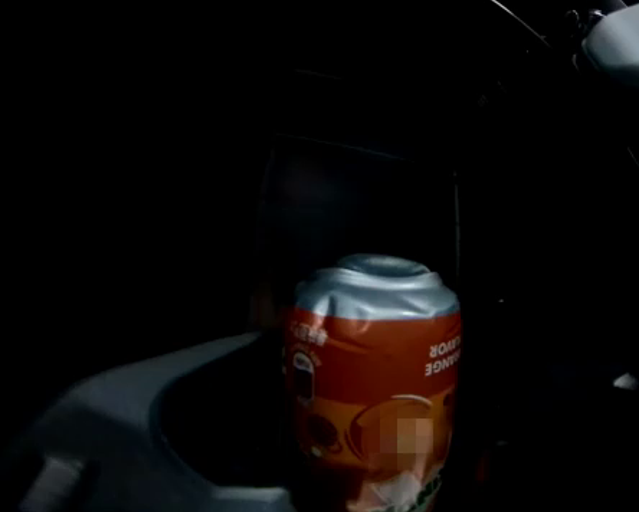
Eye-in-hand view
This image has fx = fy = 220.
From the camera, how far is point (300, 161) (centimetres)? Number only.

26.2

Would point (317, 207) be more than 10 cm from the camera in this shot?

yes

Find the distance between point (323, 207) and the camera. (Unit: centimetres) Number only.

26.3

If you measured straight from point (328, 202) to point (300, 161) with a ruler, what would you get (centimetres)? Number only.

6.4

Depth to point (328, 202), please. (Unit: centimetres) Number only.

26.4

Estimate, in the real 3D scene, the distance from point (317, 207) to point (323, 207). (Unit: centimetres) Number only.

0.7

